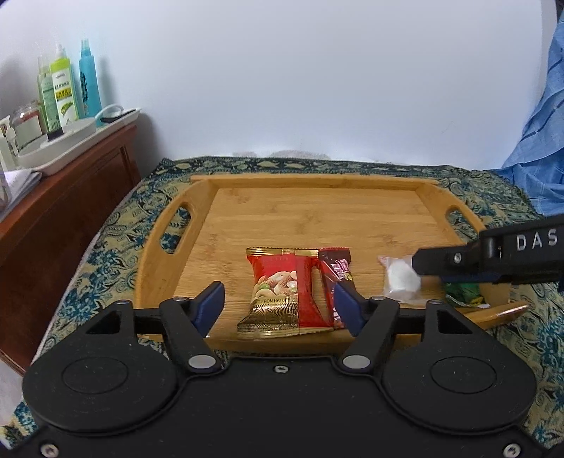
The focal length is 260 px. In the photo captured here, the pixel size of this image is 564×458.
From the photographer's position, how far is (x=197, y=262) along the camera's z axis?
0.252 meters

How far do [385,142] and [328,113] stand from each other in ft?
0.473

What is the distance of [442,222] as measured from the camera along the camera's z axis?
0.291m

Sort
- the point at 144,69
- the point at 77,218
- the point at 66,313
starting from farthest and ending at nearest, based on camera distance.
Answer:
the point at 144,69 → the point at 77,218 → the point at 66,313

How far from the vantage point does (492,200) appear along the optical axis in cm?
37.0

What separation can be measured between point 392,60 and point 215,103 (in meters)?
0.377

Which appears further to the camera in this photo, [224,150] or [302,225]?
[224,150]

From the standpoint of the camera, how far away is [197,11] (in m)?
0.373

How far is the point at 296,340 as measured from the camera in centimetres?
16.5

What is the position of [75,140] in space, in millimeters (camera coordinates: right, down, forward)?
(-315, -125, 297)

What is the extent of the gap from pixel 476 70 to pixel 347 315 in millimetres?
640

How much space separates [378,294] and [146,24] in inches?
24.58

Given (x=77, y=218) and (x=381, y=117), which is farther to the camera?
(x=381, y=117)

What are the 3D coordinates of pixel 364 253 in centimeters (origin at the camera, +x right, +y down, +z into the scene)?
(8.5, 3.2, 26.0)

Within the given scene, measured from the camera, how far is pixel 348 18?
0.380m

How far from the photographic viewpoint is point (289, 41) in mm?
417

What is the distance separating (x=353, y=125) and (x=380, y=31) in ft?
0.714

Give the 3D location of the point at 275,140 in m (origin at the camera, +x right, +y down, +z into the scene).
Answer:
(-0.012, -0.174, 0.541)

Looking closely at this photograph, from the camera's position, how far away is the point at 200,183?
13.52 inches

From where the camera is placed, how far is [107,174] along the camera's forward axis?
0.383m

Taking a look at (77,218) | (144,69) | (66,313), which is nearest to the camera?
(66,313)

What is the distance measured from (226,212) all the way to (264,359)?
0.894ft

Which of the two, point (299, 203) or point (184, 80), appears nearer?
point (299, 203)
